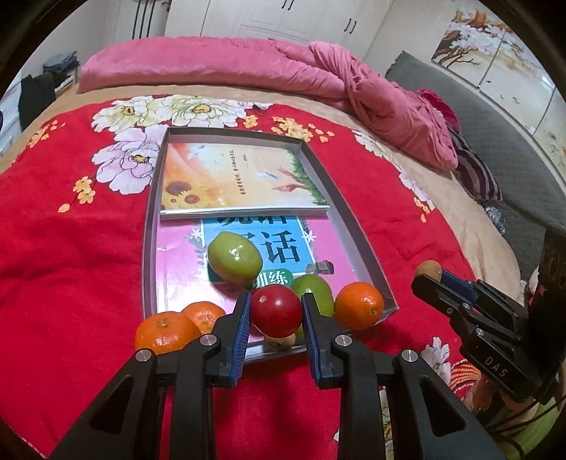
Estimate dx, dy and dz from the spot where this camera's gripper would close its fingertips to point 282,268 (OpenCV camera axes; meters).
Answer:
(0.004, -0.008, 0.086)

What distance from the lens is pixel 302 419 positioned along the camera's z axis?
13.9 centimetres

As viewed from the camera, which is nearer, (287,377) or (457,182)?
(287,377)

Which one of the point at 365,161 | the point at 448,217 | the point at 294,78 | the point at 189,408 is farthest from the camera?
the point at 294,78

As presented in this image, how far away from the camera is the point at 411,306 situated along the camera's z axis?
23.8 cm

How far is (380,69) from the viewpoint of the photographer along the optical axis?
155.3cm

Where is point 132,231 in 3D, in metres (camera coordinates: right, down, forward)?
(-0.146, -0.011, 0.182)

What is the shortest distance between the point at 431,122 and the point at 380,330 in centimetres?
77.6

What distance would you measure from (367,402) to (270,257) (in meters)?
0.179

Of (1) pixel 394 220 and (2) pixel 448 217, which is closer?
(1) pixel 394 220

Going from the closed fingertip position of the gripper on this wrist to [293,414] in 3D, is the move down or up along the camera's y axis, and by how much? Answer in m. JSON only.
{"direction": "down", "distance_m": 0.108}

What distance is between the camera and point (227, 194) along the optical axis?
0.239 metres

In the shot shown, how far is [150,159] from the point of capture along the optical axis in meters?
0.246

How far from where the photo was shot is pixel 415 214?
14.08 inches

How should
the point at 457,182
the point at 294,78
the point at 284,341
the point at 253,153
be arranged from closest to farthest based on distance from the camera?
the point at 284,341, the point at 253,153, the point at 294,78, the point at 457,182

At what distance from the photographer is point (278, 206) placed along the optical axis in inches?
9.71

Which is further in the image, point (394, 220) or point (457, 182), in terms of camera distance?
point (457, 182)

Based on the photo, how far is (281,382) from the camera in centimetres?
15.4

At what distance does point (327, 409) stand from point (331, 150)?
0.406m

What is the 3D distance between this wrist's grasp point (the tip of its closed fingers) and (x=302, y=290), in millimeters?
44

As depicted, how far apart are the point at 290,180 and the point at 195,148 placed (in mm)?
145

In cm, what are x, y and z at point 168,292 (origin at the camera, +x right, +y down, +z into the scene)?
(-9.4, 4.3, 16.6)

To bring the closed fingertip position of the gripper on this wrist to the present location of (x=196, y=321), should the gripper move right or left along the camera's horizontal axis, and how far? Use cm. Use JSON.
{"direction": "left", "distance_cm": 5.5}

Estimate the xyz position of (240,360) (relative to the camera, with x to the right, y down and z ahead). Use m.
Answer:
(-0.016, 0.048, 0.079)

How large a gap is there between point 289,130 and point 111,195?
1.088ft

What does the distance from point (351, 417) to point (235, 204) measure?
0.219 metres

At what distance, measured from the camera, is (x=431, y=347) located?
0.202 metres
